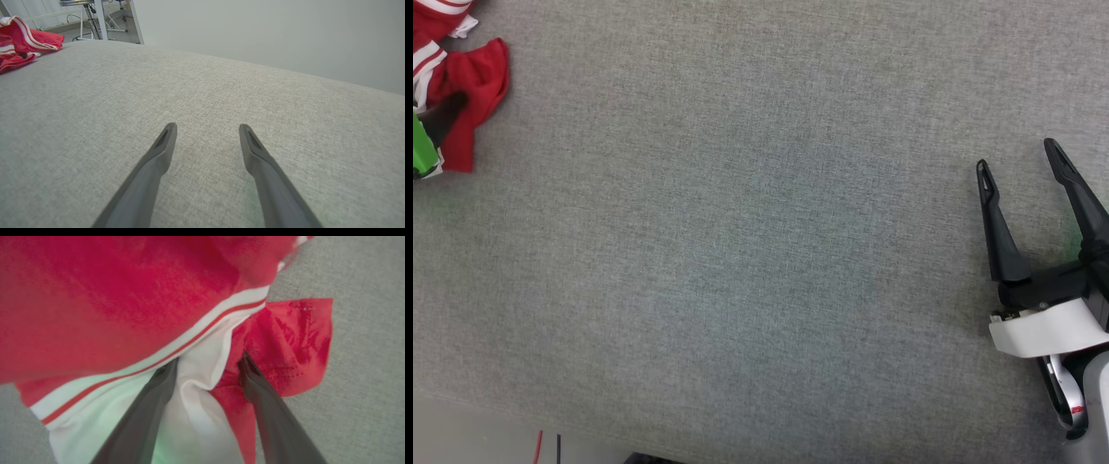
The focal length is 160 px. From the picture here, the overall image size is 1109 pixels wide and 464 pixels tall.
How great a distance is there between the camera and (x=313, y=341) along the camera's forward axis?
9.0 cm

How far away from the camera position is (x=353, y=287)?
9.3cm

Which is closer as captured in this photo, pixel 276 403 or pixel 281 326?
pixel 276 403

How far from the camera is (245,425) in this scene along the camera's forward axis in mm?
94

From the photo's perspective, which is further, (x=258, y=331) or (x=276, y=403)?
(x=258, y=331)

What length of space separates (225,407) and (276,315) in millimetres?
64

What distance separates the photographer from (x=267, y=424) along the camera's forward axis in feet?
0.210

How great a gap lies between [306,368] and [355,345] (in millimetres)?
38

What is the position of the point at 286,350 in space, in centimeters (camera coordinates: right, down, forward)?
(4.9, 0.3, 8.9)

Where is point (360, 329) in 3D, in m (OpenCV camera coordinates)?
(0.099, -0.009, 0.092)

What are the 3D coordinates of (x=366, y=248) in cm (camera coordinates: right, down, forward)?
(10.7, -6.2, 9.3)

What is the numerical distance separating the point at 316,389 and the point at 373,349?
46 millimetres

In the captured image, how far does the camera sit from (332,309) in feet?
0.304

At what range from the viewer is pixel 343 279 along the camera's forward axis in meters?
0.093

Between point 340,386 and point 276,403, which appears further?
point 340,386

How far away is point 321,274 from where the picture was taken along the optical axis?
93mm

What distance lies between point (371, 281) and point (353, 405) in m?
0.079

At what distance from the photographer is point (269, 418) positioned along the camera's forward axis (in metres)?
0.064

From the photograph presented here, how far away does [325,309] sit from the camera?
0.088 meters

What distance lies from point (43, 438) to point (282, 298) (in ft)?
0.631

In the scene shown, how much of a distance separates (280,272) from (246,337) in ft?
0.151
